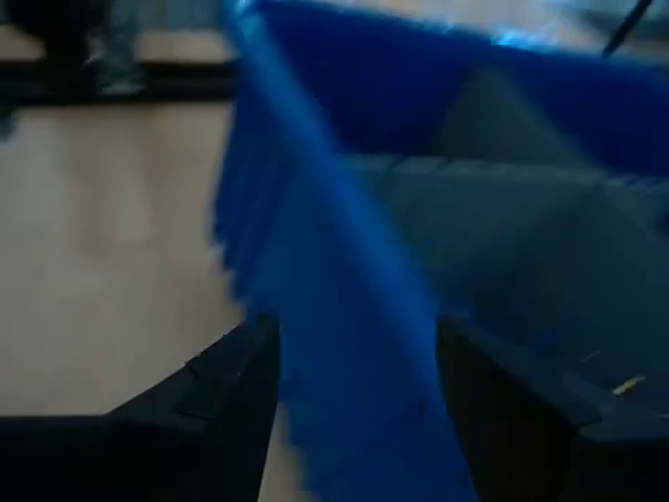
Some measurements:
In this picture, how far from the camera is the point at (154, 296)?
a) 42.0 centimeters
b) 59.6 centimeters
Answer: a
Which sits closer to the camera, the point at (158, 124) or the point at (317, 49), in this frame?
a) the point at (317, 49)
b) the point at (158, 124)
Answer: a
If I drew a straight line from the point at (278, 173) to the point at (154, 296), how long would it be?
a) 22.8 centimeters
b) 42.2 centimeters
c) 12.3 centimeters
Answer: a
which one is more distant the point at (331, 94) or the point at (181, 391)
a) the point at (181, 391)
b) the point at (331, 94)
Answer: b
